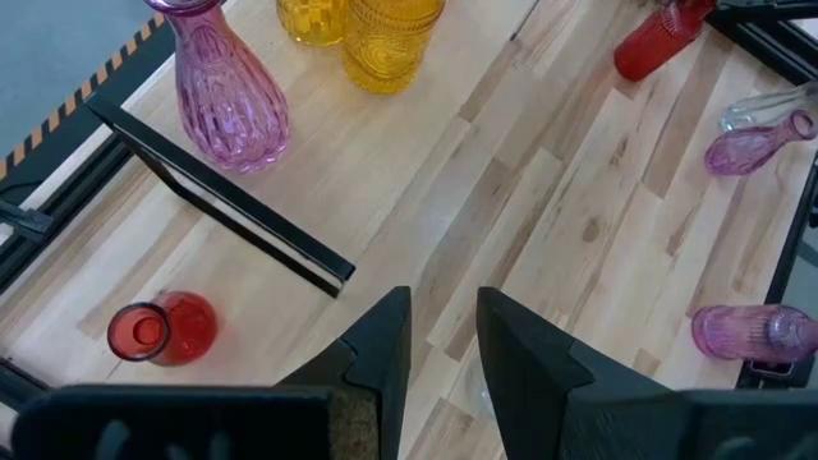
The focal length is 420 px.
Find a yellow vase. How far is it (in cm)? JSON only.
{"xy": [390, 24], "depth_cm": 26.3}
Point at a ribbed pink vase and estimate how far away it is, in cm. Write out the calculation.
Pixel: (231, 97)
Edge pixels: (178, 92), (262, 66)
Size in the image = sqrt((262 - 178)^2 + (92 - 66)^2) = 88 px
Physical size: about 5.0 cm
Depth = focal length * physical size / size in the image = 420 * 5.0 / 88 = 23.9 cm
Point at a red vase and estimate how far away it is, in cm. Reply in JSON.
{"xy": [160, 330], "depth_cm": 31.5}
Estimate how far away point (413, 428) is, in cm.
42.3
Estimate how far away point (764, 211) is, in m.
0.572
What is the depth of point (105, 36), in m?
1.263
